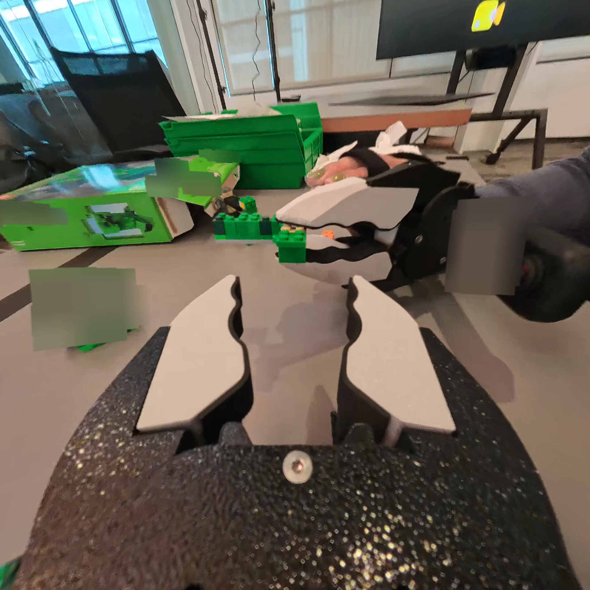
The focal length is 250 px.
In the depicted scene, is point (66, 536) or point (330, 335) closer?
point (66, 536)

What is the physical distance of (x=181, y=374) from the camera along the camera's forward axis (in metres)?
0.07

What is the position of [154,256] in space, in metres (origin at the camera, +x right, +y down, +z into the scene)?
(-0.199, -0.055, 0.350)

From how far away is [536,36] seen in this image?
175.0 cm

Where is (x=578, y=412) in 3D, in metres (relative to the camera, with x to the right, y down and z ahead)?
(0.175, 0.073, 0.153)

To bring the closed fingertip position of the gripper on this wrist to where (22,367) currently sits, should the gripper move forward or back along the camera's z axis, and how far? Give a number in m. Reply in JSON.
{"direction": "forward", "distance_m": 0.074}

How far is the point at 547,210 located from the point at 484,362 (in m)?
0.15

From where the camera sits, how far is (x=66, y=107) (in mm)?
2571

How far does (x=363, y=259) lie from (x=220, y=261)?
0.21 metres

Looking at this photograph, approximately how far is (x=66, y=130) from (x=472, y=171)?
377.4cm

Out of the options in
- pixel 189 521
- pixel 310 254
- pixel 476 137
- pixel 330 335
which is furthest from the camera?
pixel 476 137

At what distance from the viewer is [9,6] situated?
3.61m

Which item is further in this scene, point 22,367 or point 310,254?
point 22,367

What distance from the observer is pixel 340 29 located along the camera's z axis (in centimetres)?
292.8

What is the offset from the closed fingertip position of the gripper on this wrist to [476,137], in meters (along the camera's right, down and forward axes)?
(2.173, -1.874, 2.816)

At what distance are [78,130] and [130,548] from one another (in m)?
3.90

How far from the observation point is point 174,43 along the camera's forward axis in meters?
3.16

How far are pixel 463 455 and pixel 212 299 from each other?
0.310 ft

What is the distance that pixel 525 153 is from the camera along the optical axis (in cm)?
280.5

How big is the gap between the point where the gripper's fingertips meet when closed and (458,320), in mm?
164

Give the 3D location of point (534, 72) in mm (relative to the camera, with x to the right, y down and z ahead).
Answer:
(2567, -2376, 2649)

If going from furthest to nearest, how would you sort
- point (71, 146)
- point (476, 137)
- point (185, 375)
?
point (476, 137)
point (71, 146)
point (185, 375)

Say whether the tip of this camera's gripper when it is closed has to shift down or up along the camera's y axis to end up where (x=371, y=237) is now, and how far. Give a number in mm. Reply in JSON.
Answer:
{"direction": "up", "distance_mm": 36}

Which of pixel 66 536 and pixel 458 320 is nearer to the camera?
pixel 66 536

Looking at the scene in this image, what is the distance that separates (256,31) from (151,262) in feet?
14.20

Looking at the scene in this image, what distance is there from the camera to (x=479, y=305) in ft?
0.75

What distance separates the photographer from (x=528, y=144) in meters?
3.01
